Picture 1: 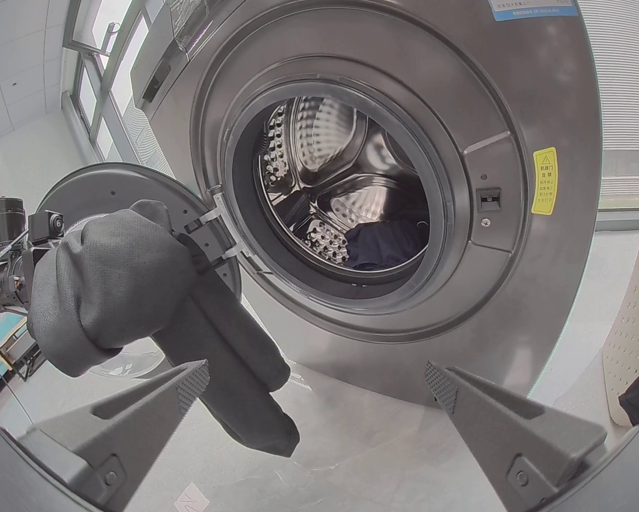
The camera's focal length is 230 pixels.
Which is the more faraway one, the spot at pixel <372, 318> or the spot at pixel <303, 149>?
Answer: spot at pixel <303, 149>
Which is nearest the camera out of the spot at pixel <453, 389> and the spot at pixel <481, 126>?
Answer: spot at pixel <453, 389>
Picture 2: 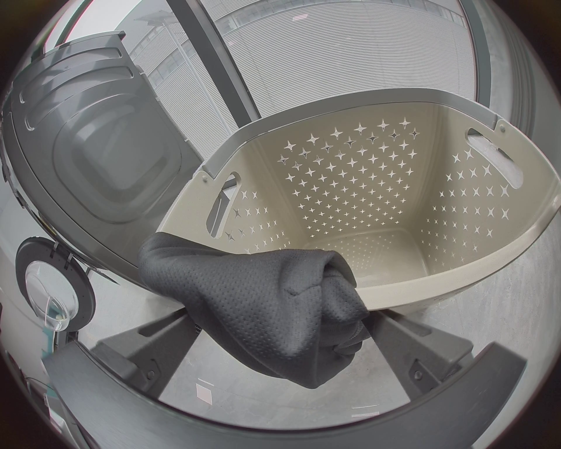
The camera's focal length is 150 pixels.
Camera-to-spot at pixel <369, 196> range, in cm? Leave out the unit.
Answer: 29.6
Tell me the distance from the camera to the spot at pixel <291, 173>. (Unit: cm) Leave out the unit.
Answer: 27.7
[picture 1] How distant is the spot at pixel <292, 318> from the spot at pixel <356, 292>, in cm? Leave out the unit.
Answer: 17.3
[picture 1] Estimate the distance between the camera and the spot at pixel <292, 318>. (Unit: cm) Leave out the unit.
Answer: 48.0
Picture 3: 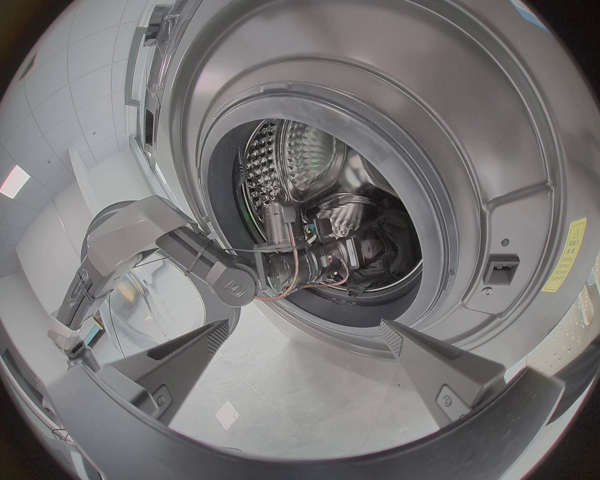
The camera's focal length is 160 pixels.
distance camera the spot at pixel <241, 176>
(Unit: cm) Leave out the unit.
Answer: 23.5
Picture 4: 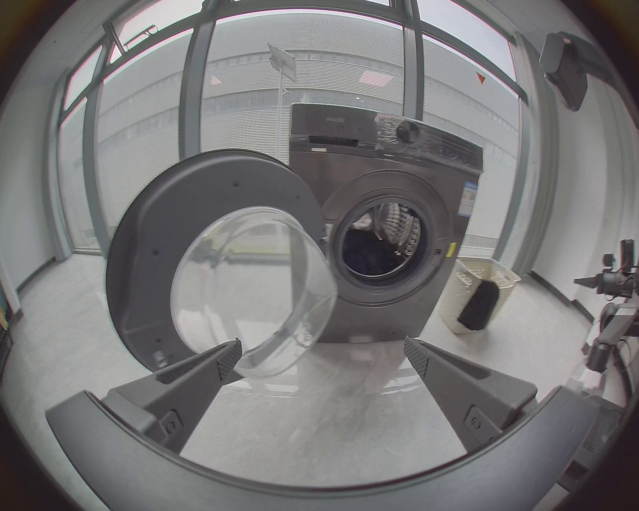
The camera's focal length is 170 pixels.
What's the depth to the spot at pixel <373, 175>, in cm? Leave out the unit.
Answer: 41.2
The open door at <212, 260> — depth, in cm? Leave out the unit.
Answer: 20.5
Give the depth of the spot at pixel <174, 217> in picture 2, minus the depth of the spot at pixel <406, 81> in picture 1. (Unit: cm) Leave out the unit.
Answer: -3.6
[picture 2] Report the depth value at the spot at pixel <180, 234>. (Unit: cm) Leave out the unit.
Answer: 11.8
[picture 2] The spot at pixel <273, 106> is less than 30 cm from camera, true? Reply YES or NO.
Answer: NO
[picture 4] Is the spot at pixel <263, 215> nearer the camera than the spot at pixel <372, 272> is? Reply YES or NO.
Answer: YES
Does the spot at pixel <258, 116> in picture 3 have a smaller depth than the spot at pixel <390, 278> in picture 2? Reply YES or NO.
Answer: YES
